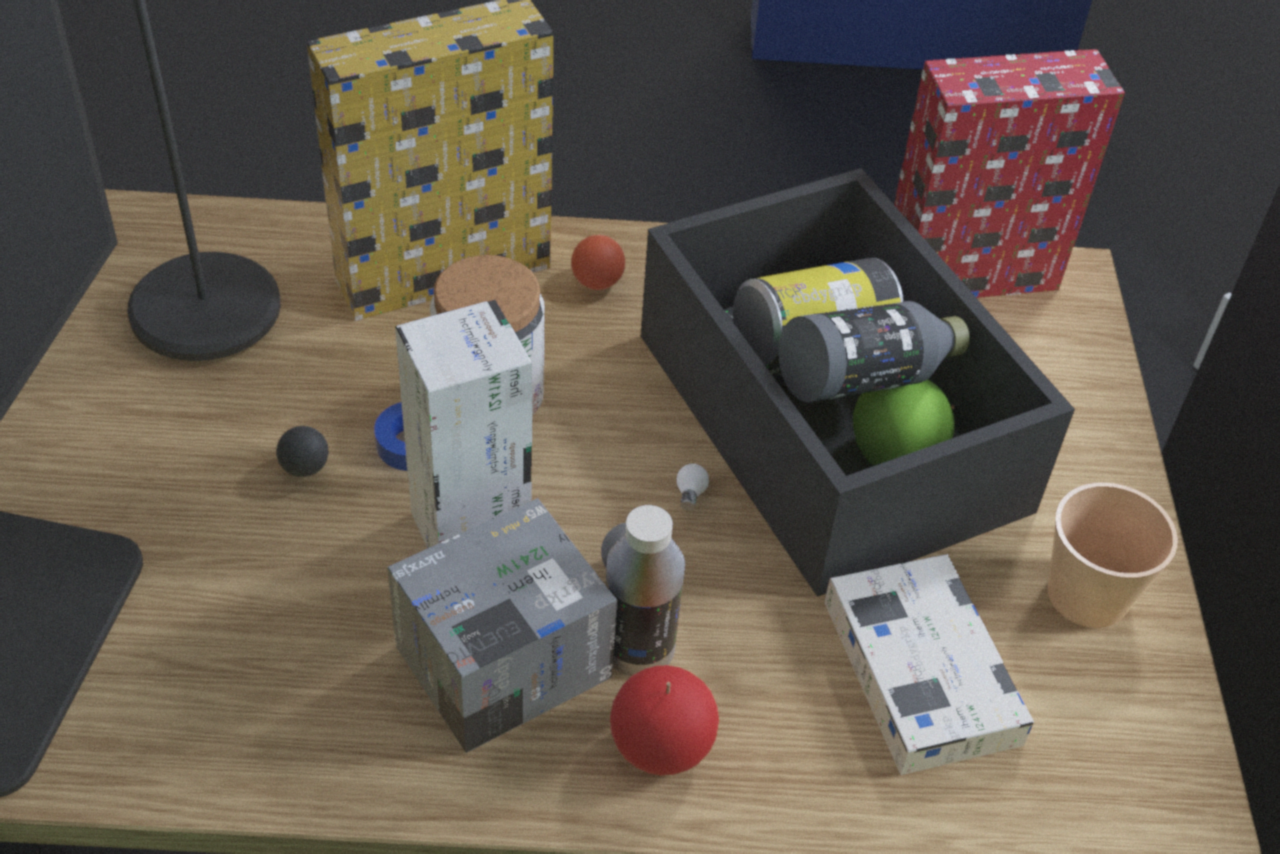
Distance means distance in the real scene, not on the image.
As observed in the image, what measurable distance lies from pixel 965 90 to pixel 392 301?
0.503m

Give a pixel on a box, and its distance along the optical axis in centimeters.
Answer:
[1007,163], 130.5 centimeters

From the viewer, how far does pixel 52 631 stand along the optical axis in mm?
1122

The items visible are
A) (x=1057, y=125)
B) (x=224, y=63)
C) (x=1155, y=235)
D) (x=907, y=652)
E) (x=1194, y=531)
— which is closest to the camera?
(x=907, y=652)

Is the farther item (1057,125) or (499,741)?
(1057,125)

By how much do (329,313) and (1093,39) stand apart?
7.093 feet

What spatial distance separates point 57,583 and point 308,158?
1.677m

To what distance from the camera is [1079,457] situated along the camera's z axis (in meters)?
1.296

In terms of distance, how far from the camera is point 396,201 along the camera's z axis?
1286mm

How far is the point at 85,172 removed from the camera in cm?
114.2

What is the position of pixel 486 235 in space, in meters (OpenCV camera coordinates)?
(-0.130, -0.162, 1.355)

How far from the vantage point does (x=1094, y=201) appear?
9.022ft

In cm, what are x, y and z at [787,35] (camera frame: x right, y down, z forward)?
(27.1, -71.8, 293.6)

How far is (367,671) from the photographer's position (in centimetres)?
112.5

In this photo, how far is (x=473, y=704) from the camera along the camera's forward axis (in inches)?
41.18

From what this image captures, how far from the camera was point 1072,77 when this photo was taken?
1.282 meters

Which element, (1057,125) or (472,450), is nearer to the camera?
(472,450)

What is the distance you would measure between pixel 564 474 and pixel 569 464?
1.1cm
